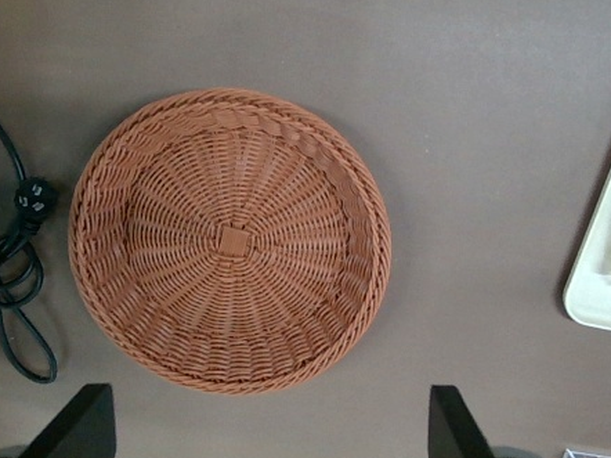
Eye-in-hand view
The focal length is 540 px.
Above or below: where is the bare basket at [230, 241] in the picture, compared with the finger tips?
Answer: The bare basket at [230, 241] appears above the finger tips in the picture.
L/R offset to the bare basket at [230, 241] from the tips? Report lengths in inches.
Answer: The horizontal offset in the image from the tool tip to the bare basket at [230, 241] is 2.8 in left.
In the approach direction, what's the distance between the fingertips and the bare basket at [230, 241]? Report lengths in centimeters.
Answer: Depth-wise, along the approach, the bare basket at [230, 241] lies in front of the fingers by 36.4 cm.
